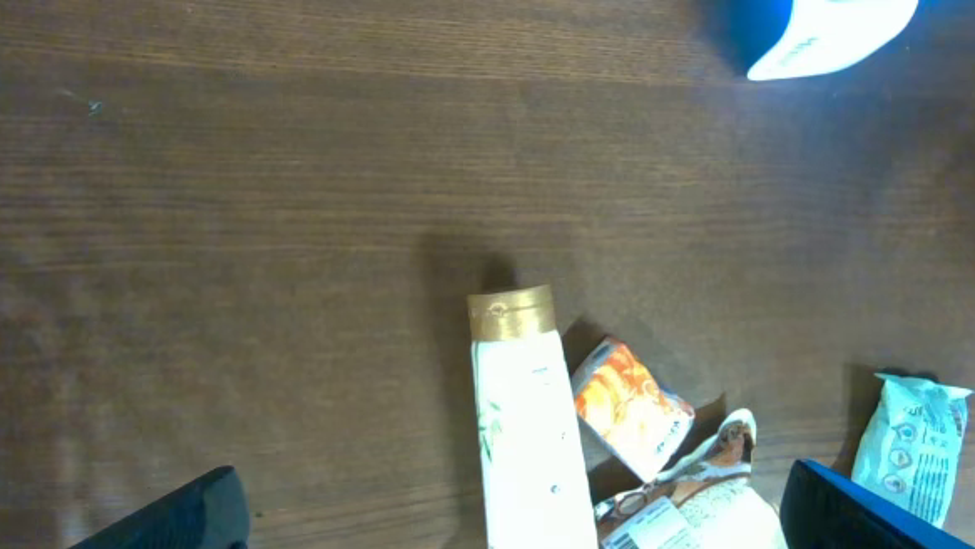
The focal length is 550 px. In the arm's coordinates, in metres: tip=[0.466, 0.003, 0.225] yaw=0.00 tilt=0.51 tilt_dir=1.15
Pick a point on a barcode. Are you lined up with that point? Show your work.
Barcode: at (626, 546)
Going straight down, the gripper lands at: (429, 358)
Error right in the picture ~ 0.114 m
Error up in the picture ~ -0.110 m
Picture right, in the arm's axes = (cos(yaw), sin(yaw)) = (cos(0.00), sin(0.00)) = (1.000, 0.000)
Picture up, in the arm's axes = (-sin(yaw), cos(yaw)) = (0.000, 1.000)
Move = error right * picture right + error up * picture up = 0.114 * (1.000, 0.000) + (-0.110) * (0.000, 1.000) = (0.114, -0.110) m
Target = tip + move = (0.466, 0.003) + (0.114, -0.110) = (0.580, -0.107) m
Length of the move = sqrt(0.114**2 + (-0.110)**2) = 0.158 m
Lined up (within 0.02 m)? 0.158 >= 0.02, so no
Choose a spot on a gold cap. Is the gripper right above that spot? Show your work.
Gold cap: at (510, 315)
Going straight down, the gripper lands at: (429, 358)
Error right in the picture ~ 0.039 m
Error up in the picture ~ 0.027 m
Picture right, in the arm's axes = (cos(yaw), sin(yaw)) = (cos(0.00), sin(0.00)) = (1.000, 0.000)
Picture up, in the arm's axes = (-sin(yaw), cos(yaw)) = (0.000, 1.000)
Move = error right * picture right + error up * picture up = 0.039 * (1.000, 0.000) + 0.027 * (0.000, 1.000) = (0.039, 0.027) m
Target = tip + move = (0.466, 0.003) + (0.039, 0.027) = (0.505, 0.030) m
Length of the move = sqrt(0.039**2 + 0.027**2) = 0.047 m
Lined up (within 0.02 m)? 0.047 >= 0.02, so no
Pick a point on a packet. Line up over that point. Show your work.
Packet: at (905, 469)
Going straight down, the gripper lands at: (429, 358)
Error right in the picture ~ 0.325 m
Error up in the picture ~ -0.079 m
Picture right, in the arm's axes = (cos(yaw), sin(yaw)) = (cos(0.00), sin(0.00)) = (1.000, 0.000)
Picture up, in the arm's axes = (-sin(yaw), cos(yaw)) = (0.000, 1.000)
Move = error right * picture right + error up * picture up = 0.325 * (1.000, 0.000) + (-0.079) * (0.000, 1.000) = (0.325, -0.079) m
Target = tip + move = (0.466, 0.003) + (0.325, -0.079) = (0.791, -0.076) m
Length of the move = sqrt(0.325**2 + (-0.079)**2) = 0.334 m
Lined up before moving (within 0.02 m)? 0.334 >= 0.02, so no
